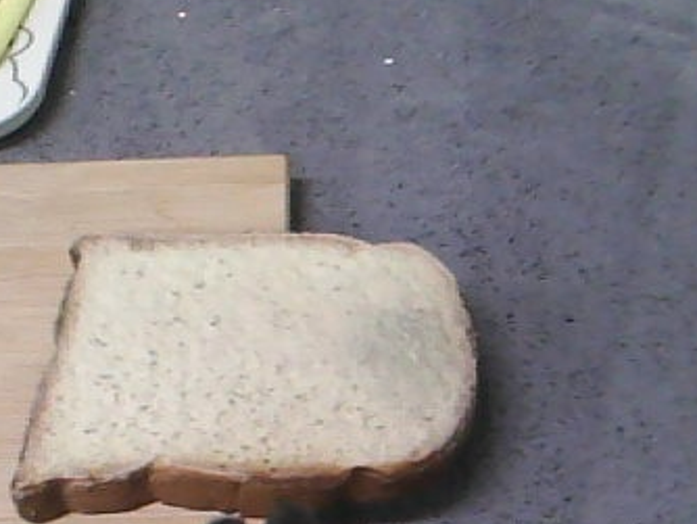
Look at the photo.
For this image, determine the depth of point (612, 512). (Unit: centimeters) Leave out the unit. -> 31.9
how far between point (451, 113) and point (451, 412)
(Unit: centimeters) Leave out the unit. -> 19.9
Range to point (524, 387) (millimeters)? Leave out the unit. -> 355
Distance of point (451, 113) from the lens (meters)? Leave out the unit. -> 0.472
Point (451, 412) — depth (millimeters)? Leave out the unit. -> 308
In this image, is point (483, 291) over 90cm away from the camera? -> no
